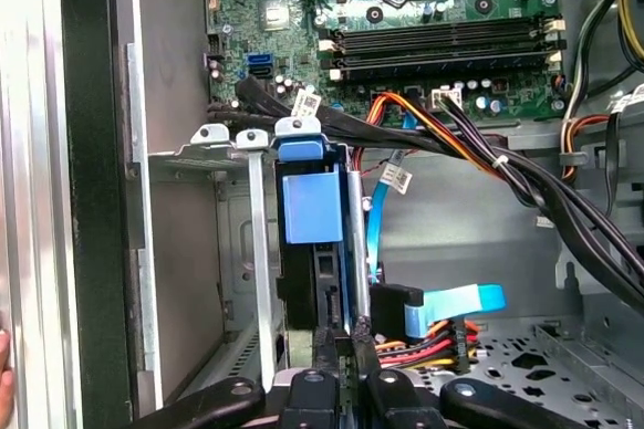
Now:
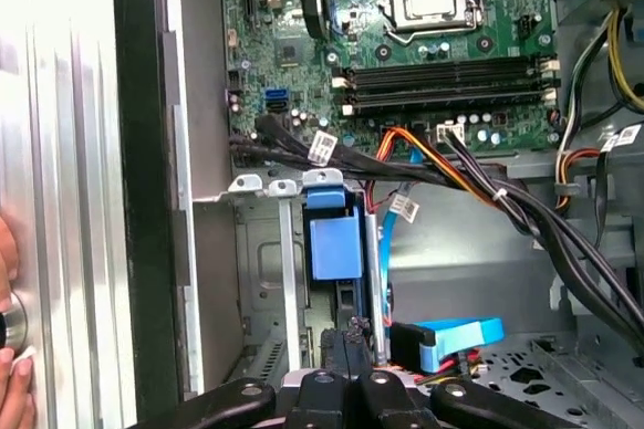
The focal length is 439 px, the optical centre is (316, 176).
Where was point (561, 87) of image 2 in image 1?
[567, 50]
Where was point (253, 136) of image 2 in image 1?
[235, 104]
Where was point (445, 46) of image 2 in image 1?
[441, 8]
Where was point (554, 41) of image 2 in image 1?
[559, 1]
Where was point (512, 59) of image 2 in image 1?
[514, 20]
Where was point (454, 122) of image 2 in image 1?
[450, 87]
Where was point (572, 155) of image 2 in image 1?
[579, 122]
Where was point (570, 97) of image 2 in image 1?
[576, 62]
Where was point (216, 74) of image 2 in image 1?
[194, 38]
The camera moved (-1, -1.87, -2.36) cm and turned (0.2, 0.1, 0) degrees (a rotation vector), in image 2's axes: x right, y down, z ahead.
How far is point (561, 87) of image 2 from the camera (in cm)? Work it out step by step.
Match in image 1: (567, 50)
Lens distortion: small
With the camera's turn undone = (567, 50) rotated by (-0.2, -0.1, 0) degrees = (566, 52)
Parallax in y = 52 - 87 = -35 px
Pixels from centre = 52 - 176 = -124 px
Depth = (focal length * move down - pixels from centre * move ahead) / parallax = (439 * (-1.87) - (-124) * (-2.36)) / (-35) = (-820.93 - 292.64) / (-35) = -1113.57 / (-35) = 31.8 cm
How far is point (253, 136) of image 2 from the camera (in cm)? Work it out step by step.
Match in image 1: (235, 104)
Lens distortion: small
With the camera's turn undone = (235, 104) rotated by (-0.2, -0.1, 0) degrees = (234, 106)
Parallax in y = 106 - 136 = -30 px
Pixels from centre = 106 - 176 = -70 px
Depth = (focal length * move down - pixels from centre * move ahead) / parallax = (439 * (-1.87) - (-70) * (-2.36)) / (-30) = (-820.93 - 165.2) / (-30) = -986.13 / (-30) = 32.9 cm
